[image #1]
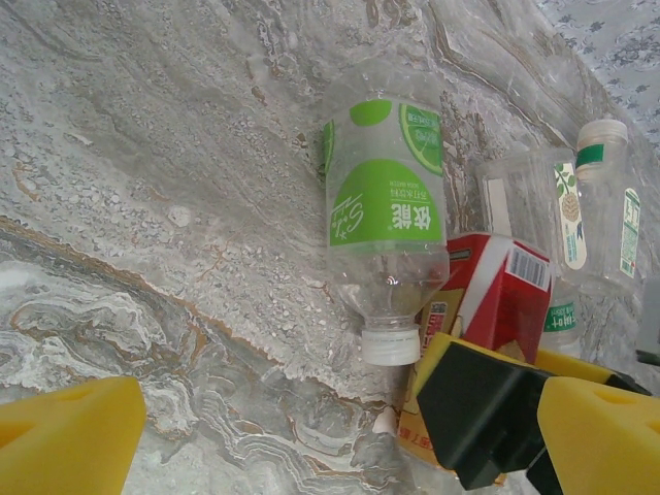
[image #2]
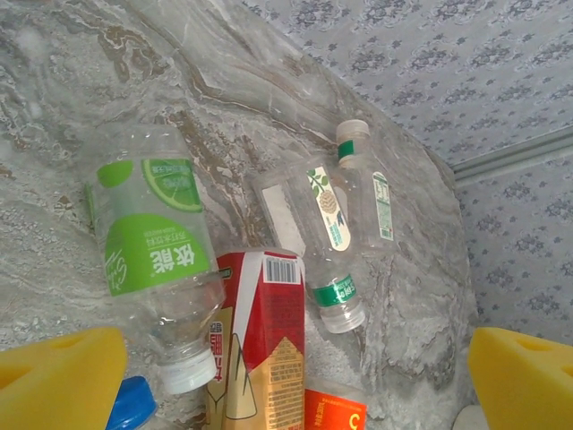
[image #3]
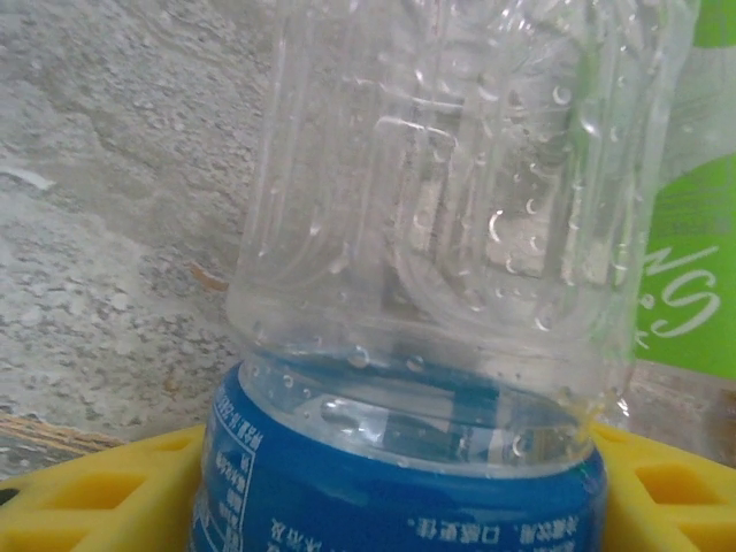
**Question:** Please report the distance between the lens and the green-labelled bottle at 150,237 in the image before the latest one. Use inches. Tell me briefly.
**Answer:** The depth is 7.6 inches.

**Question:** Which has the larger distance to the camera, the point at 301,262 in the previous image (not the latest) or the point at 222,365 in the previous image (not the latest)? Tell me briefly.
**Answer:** That's the point at 301,262 in the previous image (not the latest).

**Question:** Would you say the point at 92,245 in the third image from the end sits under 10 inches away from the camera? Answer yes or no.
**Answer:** yes

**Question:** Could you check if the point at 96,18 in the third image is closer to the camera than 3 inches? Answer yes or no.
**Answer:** no

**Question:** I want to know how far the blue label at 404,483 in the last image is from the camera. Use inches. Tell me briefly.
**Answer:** Estimated at 2.1 inches.

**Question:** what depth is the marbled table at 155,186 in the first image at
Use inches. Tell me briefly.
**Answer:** I'd say 7.6 inches.

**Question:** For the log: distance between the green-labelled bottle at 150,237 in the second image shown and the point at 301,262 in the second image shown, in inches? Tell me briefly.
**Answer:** About 4.4 inches, straight-line.

